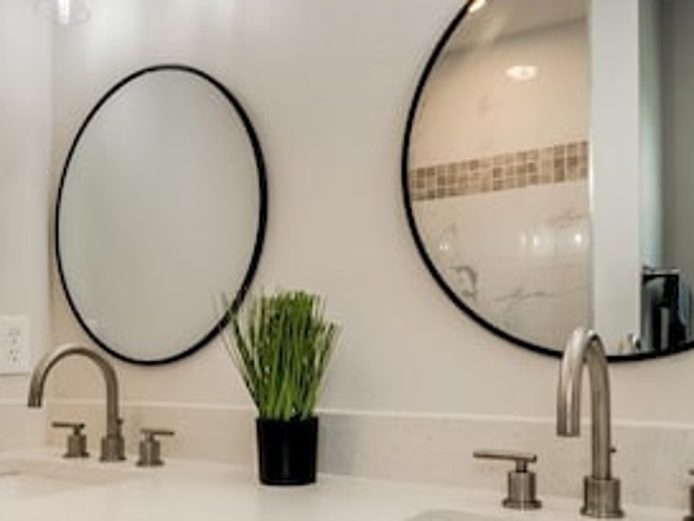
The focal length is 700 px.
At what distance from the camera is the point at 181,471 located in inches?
45.5

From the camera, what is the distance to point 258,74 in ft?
4.39

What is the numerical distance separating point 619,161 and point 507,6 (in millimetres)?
295

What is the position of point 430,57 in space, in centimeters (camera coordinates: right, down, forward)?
(13, -31, 115)

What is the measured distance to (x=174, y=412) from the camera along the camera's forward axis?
1303 mm

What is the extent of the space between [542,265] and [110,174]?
0.94 metres

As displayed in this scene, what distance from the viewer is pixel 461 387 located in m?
1.05

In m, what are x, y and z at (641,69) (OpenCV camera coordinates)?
(0.39, -0.25, 0.98)

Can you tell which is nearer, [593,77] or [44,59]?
[593,77]

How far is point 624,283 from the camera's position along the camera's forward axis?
95cm

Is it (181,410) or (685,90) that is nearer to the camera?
(685,90)

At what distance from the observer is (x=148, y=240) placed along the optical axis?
143cm

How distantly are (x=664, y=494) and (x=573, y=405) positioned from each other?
286mm

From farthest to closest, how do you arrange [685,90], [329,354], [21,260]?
[21,260] > [329,354] > [685,90]

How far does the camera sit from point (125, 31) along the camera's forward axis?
1.54 metres

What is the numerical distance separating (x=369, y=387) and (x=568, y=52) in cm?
58

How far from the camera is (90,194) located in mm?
1519

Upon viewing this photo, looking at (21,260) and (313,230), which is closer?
(313,230)

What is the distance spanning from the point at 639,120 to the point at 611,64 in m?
0.09

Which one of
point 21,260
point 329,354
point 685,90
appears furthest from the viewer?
point 21,260

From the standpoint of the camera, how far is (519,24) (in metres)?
1.08

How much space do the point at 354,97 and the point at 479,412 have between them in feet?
1.85

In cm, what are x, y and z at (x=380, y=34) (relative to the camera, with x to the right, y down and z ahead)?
(5, -36, 121)
